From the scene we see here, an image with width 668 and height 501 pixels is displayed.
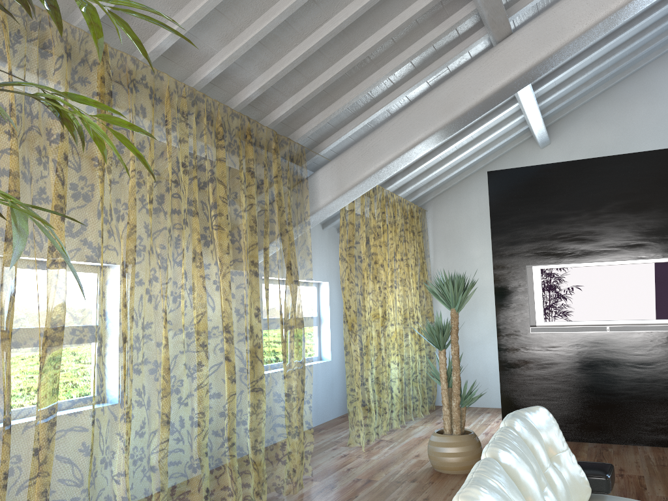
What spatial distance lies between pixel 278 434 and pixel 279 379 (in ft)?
2.61

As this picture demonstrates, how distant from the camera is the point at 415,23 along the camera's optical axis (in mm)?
4075

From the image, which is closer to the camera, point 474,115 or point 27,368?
point 474,115

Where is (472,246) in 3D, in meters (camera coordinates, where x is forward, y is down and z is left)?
(7.49, -0.05, -1.79)

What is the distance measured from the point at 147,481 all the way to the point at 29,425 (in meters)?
1.51

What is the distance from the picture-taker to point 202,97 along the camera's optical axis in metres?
8.31

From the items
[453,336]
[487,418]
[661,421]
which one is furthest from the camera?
[487,418]

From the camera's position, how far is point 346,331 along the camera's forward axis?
1364cm

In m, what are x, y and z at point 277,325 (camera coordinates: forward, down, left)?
(9.17, 1.18, 0.89)

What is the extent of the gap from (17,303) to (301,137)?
4.55 metres

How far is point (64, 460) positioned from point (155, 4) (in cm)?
565

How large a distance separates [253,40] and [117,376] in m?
5.23

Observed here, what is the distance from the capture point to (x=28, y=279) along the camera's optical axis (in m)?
7.17

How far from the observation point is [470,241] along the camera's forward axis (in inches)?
296

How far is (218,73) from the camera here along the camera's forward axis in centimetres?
351

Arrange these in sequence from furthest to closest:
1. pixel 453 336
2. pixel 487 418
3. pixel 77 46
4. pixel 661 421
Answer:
1. pixel 77 46
2. pixel 487 418
3. pixel 661 421
4. pixel 453 336

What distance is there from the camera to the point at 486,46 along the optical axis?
4.82 meters

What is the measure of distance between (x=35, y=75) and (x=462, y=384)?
6607 millimetres

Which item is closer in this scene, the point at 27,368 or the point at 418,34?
the point at 418,34

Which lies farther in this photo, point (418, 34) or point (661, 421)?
point (661, 421)

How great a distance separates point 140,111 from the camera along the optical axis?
25.3 ft

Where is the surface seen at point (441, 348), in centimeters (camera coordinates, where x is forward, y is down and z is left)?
(459, 77, -86)

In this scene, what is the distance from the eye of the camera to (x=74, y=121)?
105 cm
